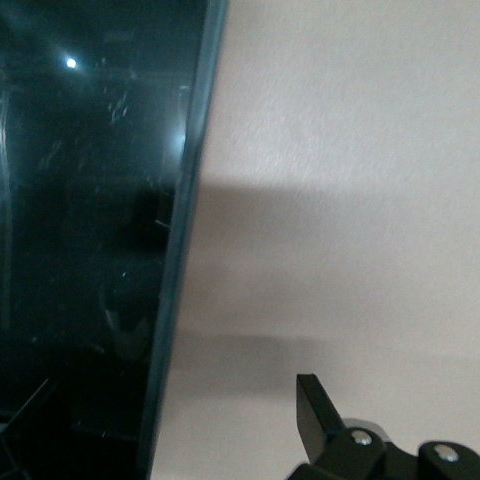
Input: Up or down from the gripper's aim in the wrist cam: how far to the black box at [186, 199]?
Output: up by 8 cm
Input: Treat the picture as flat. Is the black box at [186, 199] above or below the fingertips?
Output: above
